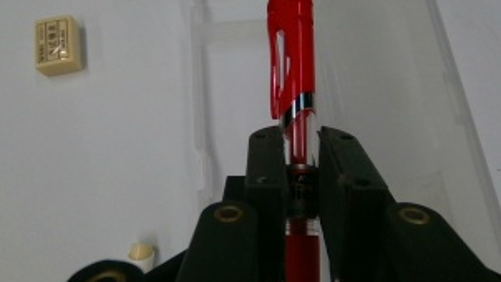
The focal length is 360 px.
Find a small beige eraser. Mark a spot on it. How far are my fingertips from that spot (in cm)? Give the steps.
Where the fingertips would meet: pixel (291, 157), depth ≈ 11.2 cm
Small beige eraser: pixel (57, 45), depth ≈ 20.9 cm
Ahead = object depth − fingertip depth = 20.9 − 11.2 = 9.7 cm
Right of the fingertips ≈ -12.9 cm
Down from the fingertips ≈ -5.8 cm
Total distance = √(ahead² + right² + down²) = √(9.7² + (-12.9)² + (-5.8)²) = 17.2 cm
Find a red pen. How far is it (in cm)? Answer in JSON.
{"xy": [289, 9], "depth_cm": 9.9}
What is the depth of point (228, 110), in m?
0.210
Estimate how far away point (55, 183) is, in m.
0.196
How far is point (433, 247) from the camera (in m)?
0.060
